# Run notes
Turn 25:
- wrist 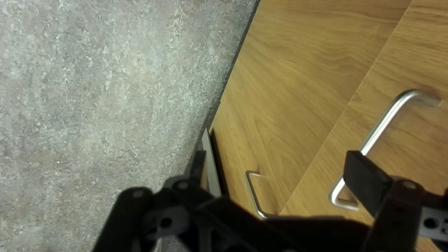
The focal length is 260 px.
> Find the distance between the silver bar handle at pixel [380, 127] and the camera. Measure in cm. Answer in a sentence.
The camera sees the silver bar handle at pixel [380, 127] at a depth of 17.8 cm.
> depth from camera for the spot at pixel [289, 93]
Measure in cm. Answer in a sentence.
The depth of the spot at pixel [289, 93] is 44.9 cm.
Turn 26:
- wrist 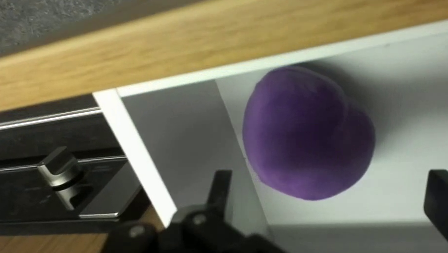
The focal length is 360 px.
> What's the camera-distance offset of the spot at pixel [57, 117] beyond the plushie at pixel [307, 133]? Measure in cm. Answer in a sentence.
The range offset of the spot at pixel [57, 117] beyond the plushie at pixel [307, 133] is 32.2 cm.
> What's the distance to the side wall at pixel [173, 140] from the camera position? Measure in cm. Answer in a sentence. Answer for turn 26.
Along the camera's viewing axis, the side wall at pixel [173, 140] is 19.5 cm out.
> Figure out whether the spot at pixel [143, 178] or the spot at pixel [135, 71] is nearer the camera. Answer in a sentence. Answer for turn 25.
In the depth comparison of the spot at pixel [135, 71] and the spot at pixel [143, 178], the closer one is the spot at pixel [135, 71].
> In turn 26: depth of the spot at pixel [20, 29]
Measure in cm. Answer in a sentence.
The estimated depth of the spot at pixel [20, 29] from the camera is 118.5 cm.
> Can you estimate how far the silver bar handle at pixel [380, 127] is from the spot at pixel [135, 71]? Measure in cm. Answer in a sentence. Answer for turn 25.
Measured in 3D, the distance from the spot at pixel [135, 71] to the silver bar handle at pixel [380, 127] is 83.9 cm.
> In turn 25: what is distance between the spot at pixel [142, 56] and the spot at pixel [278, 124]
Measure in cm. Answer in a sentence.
A straight line from the spot at pixel [142, 56] to the spot at pixel [278, 124] would be 59.7 cm long.
